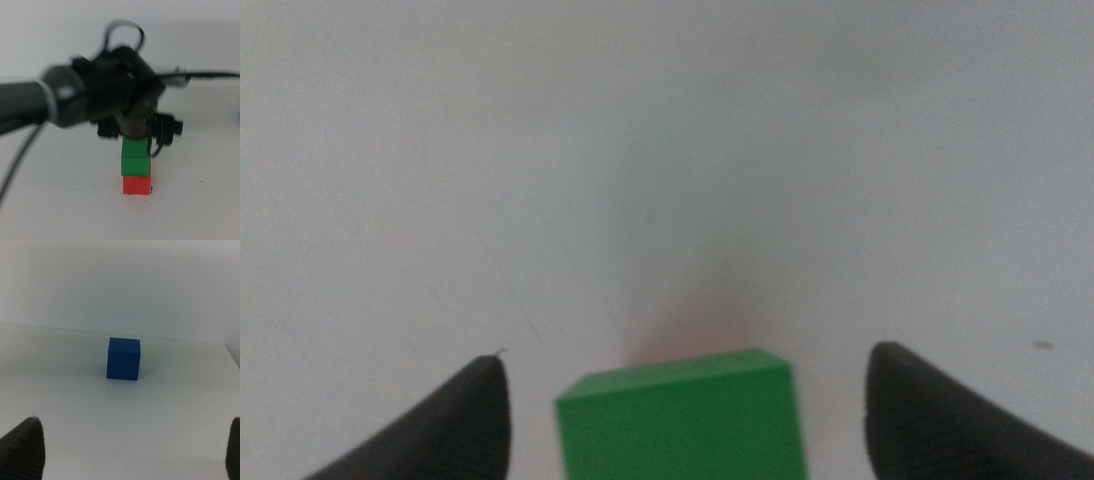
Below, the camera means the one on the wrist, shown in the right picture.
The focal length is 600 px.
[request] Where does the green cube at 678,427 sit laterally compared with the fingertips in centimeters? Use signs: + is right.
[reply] -0.3
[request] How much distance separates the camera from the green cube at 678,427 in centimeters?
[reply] 11.7
